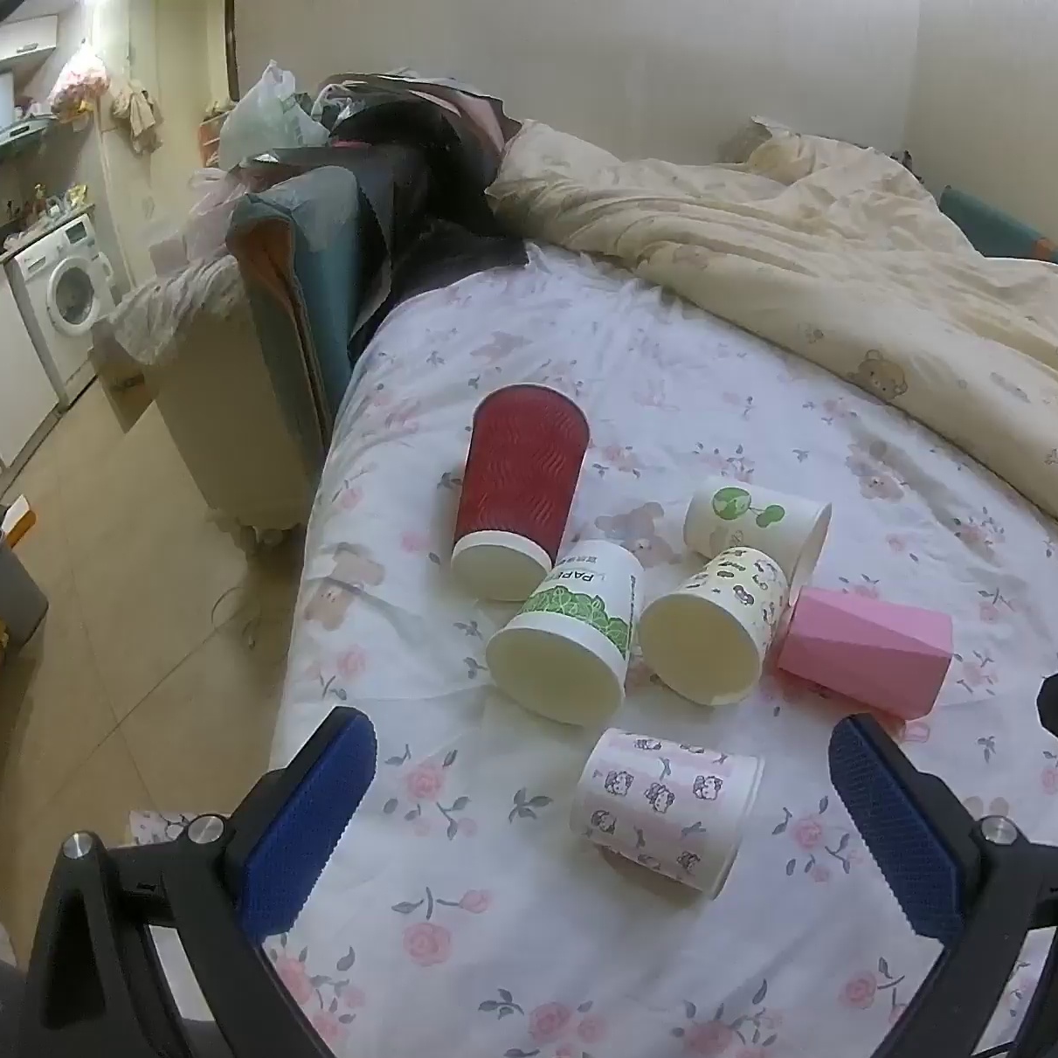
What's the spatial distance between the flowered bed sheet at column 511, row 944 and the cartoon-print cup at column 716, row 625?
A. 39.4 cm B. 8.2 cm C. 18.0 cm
C
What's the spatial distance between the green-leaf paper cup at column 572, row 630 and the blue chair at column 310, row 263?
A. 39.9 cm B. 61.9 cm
A
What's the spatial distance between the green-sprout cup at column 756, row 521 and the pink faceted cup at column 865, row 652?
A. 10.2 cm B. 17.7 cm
A
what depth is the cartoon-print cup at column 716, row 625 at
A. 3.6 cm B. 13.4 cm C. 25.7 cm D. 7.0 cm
C
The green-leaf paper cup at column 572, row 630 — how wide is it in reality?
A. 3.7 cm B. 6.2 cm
B
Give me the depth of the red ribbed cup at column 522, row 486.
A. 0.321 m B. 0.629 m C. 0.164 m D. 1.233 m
A
